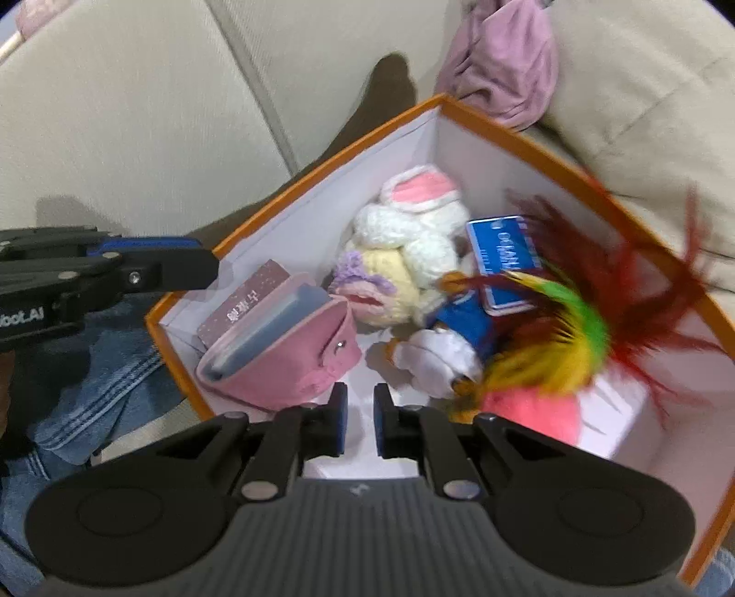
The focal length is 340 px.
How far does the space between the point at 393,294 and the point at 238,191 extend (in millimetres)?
208

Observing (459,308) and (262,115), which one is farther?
(262,115)

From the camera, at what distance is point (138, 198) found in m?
0.248

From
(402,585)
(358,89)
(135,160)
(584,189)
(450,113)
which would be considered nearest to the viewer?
(402,585)

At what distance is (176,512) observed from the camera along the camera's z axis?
0.046 metres

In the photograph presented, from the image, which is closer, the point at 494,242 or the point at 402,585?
the point at 402,585

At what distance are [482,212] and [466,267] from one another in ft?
0.174

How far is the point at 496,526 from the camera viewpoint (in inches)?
1.78

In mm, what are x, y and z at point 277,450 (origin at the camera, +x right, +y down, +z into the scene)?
(-19, 31, 73)

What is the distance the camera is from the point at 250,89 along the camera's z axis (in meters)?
0.260

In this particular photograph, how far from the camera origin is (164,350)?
0.138 meters

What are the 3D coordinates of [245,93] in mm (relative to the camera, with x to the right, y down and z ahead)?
(-107, -204, 260)

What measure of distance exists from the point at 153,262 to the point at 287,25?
0.896ft

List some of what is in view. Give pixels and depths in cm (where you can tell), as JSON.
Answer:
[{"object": "feathered toy", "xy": [565, 331]}, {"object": "blue card", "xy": [503, 256], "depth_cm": 18.6}, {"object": "white plush rabbit", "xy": [413, 220], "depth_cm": 20.2}, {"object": "pink pouch", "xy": [294, 362]}, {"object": "orange box", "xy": [514, 137], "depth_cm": 16.3}]

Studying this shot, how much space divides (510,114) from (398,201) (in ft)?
0.739

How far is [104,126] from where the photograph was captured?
199 millimetres

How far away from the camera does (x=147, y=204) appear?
25.6 centimetres

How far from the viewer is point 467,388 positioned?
17.4 cm
